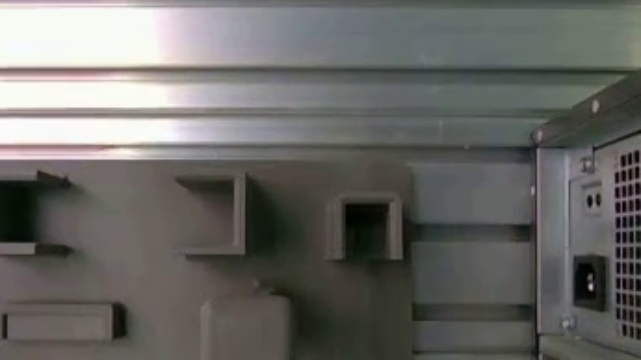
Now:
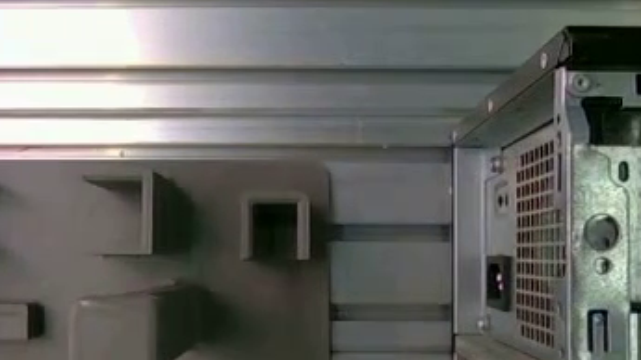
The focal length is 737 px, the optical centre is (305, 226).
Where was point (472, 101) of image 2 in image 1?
[559, 101]
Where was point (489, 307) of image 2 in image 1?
[577, 306]
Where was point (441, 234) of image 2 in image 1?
[519, 234]
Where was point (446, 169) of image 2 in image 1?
[526, 169]
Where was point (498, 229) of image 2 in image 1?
[588, 228]
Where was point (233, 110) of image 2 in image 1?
[315, 110]
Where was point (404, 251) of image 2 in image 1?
[485, 251]
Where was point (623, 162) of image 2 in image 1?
out of view
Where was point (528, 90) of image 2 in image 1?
out of view
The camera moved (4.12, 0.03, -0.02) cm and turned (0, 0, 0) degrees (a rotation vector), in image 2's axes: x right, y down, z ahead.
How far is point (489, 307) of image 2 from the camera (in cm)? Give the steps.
Match in image 1: (577, 306)
Lens distortion: small
Corrected for the turn = (577, 306) rotated by (0, 0, 0) degrees = (577, 306)
Shift in x = 577 − 489 = 88 px
Pixels from centre = 577 − 305 = 272 px
Depth = (focal length × move right − pixels from centre × move ahead) ÷ shift = (737 × 4.12 − 272 × (-0.02)) ÷ 88 = (3036.44 − (-5.44)) ÷ 88 = 3041.88 ÷ 88 = 34.6 cm
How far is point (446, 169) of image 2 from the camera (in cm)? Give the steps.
Match in image 1: (526, 169)
Lens distortion: small
Corrected for the turn = (526, 169) rotated by (0, 0, 0) degrees = (526, 169)
Shift in x = 526 − 446 = 80 px
Pixels from centre = 526 − 305 = 221 px
Depth = (focal length × move right − pixels from centre × move ahead) ÷ shift = (737 × 4.12 − 221 × (-0.02)) ÷ 80 = (3036.44 − (-4.42)) ÷ 80 = 3040.86 ÷ 80 = 38.0 cm
